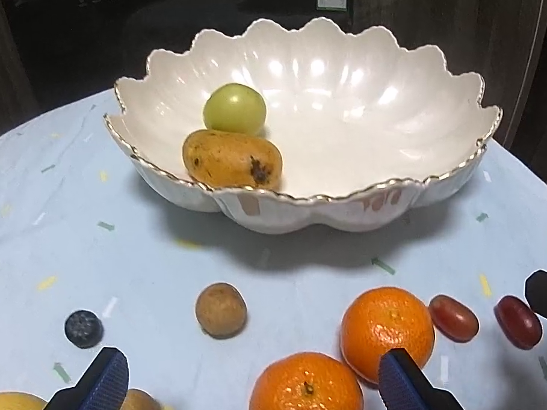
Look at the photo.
Q1. If the blueberry located at x=83, y=328 were nudged slightly to the right from the camera's view, would the blueberry located at x=83, y=328 and the green fruit located at x=234, y=107 end up further apart or closer together?
A1. Closer together

Q2. Should the camera swing left or right to carry the white scalloped bowl located at x=377, y=204 away from the centre of the view?
A2. Left

Q3. After rotating the frame by 180°, which direction from the brown longan located at x=220, y=309, left or right, would you look to find the blueberry located at x=83, y=328?
A3. Right

